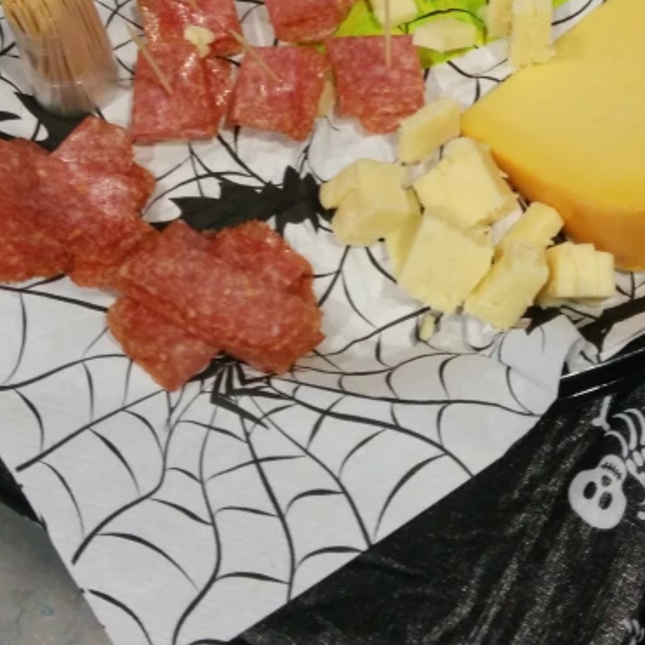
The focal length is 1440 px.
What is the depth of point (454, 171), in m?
0.502
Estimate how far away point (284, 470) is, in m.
0.443
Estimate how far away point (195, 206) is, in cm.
52.1
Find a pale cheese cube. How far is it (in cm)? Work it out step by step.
Position in the image: (444, 263)
Opposite edges: (419, 299), (468, 232)
Span in the image = sqrt((468 - 419)^2 + (299 - 232)^2) = 83 px
Physical span: about 2.8 cm
Depth = focal length * physical span / span in the image = 1440 * 2.8 / 83 = 48.6 cm
